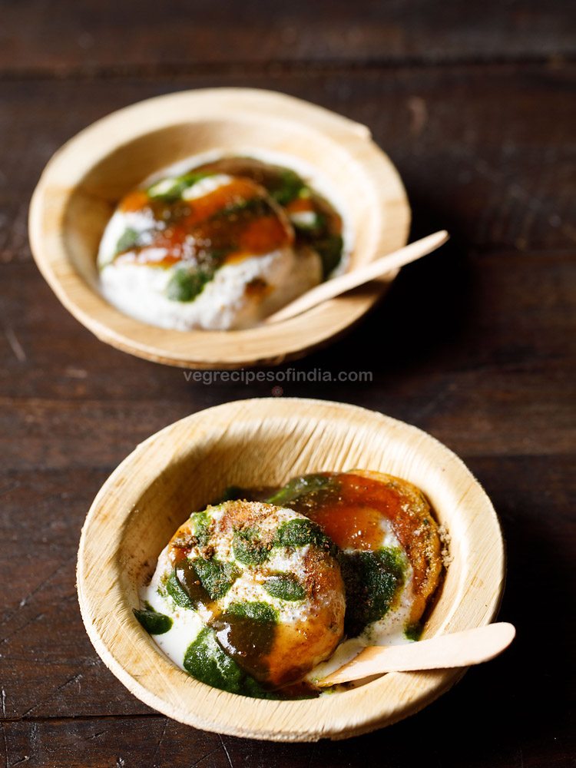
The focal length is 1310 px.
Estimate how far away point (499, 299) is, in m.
0.60
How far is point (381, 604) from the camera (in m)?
0.44
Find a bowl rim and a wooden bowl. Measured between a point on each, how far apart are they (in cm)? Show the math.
Bowl rim: at (246, 708), depth ≈ 40.2 cm
Wooden bowl: at (253, 463), depth ≈ 48.1 cm
Offset in the image plane ≈ 7.0 cm
Depth offset = 48.1 - 40.2 = 7.9 cm
Straight-line distance = √(offset in the image plane² + depth offset²) = √(7.0² + 7.9²) = 10.6 cm
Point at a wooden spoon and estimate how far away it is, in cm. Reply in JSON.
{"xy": [428, 654], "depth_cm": 41.1}
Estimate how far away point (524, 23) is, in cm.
72.1
